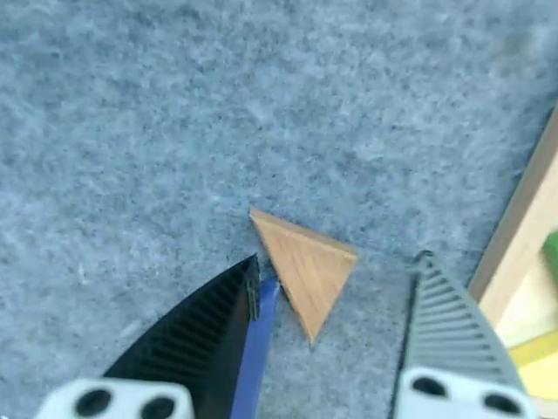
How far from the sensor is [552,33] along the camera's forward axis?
9.8 cm

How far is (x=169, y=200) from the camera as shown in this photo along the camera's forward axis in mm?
116

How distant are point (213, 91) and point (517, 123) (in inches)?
3.23

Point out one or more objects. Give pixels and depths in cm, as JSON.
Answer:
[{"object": "plain wooden triangle", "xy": [306, 266], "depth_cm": 11.3}]

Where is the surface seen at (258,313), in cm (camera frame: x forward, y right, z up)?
(12.0, -0.6, -3.1)

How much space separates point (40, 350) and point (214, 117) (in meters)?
0.104

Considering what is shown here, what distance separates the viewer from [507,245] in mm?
112

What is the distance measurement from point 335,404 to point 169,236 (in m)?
0.087

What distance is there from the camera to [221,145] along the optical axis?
110 mm

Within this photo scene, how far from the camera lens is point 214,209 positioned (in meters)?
0.117

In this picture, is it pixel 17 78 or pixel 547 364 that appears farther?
pixel 547 364

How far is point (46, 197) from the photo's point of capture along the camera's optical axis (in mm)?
116

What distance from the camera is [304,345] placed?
0.136m

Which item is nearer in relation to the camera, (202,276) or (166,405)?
(166,405)

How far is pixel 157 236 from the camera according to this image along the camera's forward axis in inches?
4.74

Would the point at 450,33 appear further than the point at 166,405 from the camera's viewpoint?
Yes

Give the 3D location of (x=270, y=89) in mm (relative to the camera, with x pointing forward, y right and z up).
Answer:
(104, -2, 32)
